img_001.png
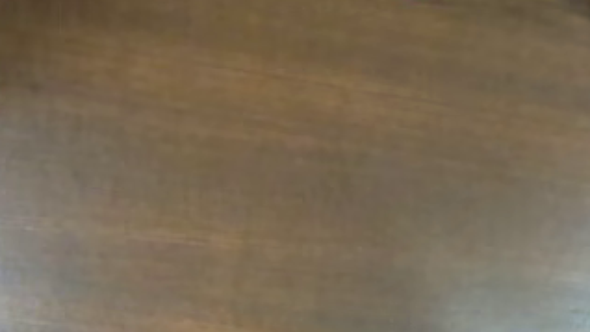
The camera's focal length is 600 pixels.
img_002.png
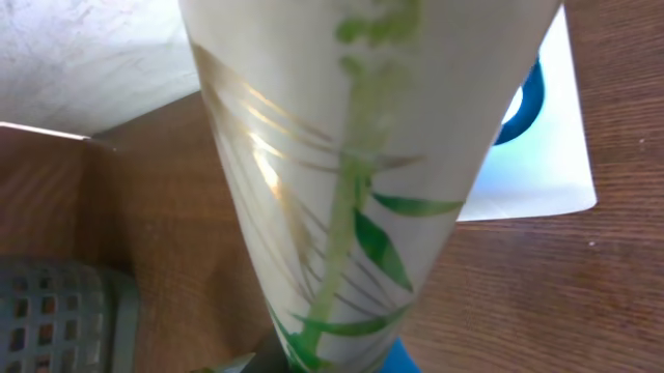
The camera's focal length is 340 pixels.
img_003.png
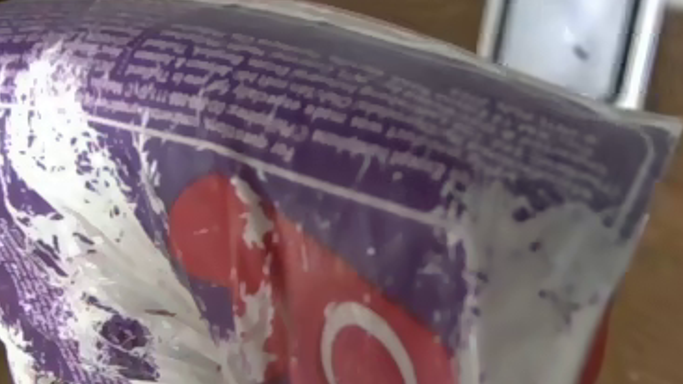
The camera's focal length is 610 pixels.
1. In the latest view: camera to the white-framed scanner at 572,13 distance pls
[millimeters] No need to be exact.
304 millimetres.
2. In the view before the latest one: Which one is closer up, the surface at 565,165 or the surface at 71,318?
The surface at 565,165.
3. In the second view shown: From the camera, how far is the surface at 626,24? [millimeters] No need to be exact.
146 millimetres.
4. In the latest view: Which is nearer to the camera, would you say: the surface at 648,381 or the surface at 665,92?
The surface at 648,381.
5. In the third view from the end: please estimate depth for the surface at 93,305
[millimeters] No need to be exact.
388 millimetres.
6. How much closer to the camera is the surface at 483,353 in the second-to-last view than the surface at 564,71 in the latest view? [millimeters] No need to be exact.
136 millimetres.
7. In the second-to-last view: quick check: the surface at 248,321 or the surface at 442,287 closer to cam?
The surface at 442,287.
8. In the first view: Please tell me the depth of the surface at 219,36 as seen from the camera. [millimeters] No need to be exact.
371 millimetres.
